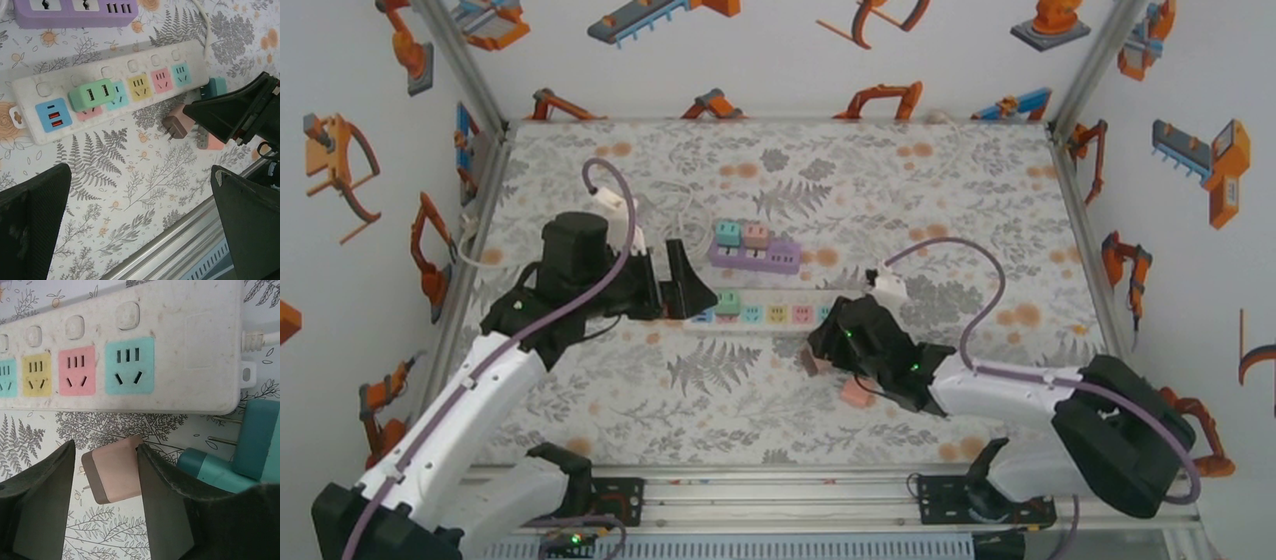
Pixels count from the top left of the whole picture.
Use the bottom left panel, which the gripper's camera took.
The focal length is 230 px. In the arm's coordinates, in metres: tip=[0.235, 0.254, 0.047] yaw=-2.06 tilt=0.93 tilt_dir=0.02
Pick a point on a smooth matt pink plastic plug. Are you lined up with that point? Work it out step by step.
Smooth matt pink plastic plug: at (113, 469)
Going straight down, the gripper lands at: (116, 444)
Offset right in the picture ≈ -0.002 m
Offset up in the picture ≈ -0.018 m
Picture right, in the arm's axes = (cos(yaw), sin(yaw)) = (cos(-2.06), sin(-2.06)) = (-0.470, -0.883)
Picture up, in the arm's axes = (-sin(yaw), cos(yaw)) = (0.883, -0.470)
Move = offset right * picture right + offset up * picture up = -0.002 * (-0.470, -0.883) + (-0.018) * (0.883, -0.470) = (-0.015, 0.010) m
Target = tip + move = (0.235, 0.254) + (-0.015, 0.010) = (0.220, 0.264) m
Distance to move = sqrt((-0.015)^2 + 0.010^2) = 0.018 m
Lined up (within 0.02 m)? 0.018 < 0.02, so yes
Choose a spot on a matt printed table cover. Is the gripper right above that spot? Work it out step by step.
Matt printed table cover: at (9, 443)
Going straight down, the gripper lands at: (116, 444)
Offset right in the picture ≈ -0.156 m
Offset up in the picture ≈ -0.022 m
Picture right, in the arm's axes = (cos(yaw), sin(yaw)) = (cos(-2.06), sin(-2.06)) = (-0.470, -0.883)
Picture up, in the arm's axes = (-sin(yaw), cos(yaw)) = (0.883, -0.470)
Move = offset right * picture right + offset up * picture up = -0.156 * (-0.470, -0.883) + (-0.022) * (0.883, -0.470) = (0.054, 0.148) m
Target = tip + move = (0.235, 0.254) + (0.054, 0.148) = (0.289, 0.402) m
Distance to move = sqrt(0.054^2 + 0.148^2) = 0.158 m
Lined up (within 0.02 m)? 0.158 >= 0.02, so no
